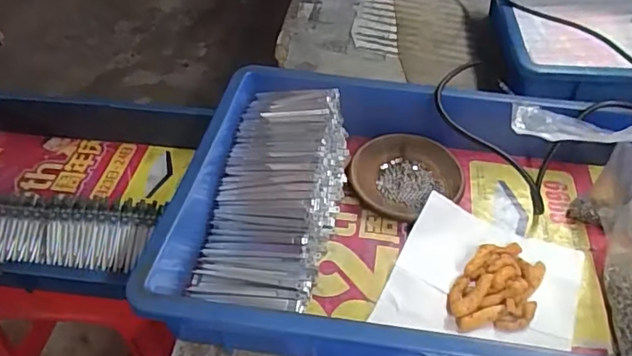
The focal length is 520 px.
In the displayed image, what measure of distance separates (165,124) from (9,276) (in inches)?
11.01

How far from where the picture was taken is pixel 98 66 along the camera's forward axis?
5.534 ft

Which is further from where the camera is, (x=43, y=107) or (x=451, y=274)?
(x=43, y=107)

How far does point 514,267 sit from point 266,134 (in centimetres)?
25.4

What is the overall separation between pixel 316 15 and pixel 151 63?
40.24 inches

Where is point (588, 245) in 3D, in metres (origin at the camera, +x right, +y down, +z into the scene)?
(0.254, 0.062, 0.480)

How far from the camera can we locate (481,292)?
435 millimetres

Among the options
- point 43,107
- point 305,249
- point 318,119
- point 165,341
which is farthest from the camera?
point 43,107

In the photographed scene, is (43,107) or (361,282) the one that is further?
(43,107)

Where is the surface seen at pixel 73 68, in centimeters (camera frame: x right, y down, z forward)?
(-77.4, -35.6, 171.1)

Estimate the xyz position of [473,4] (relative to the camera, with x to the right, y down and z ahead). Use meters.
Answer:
(0.243, -0.267, 0.777)

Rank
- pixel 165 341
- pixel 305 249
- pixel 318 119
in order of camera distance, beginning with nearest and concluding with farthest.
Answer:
pixel 305 249
pixel 318 119
pixel 165 341

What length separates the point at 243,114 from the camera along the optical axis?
52.3 cm

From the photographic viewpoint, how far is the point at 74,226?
667 millimetres

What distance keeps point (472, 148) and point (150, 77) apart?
1291 mm

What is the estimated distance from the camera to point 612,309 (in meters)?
0.43

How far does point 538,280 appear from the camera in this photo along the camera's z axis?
0.45 meters

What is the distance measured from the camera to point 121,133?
795 millimetres

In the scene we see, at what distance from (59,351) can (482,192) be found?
0.89 meters

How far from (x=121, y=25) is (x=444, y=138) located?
1527 mm

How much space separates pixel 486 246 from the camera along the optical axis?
1.525 ft

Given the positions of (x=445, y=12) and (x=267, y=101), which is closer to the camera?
(x=267, y=101)

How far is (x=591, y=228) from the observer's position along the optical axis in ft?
1.61
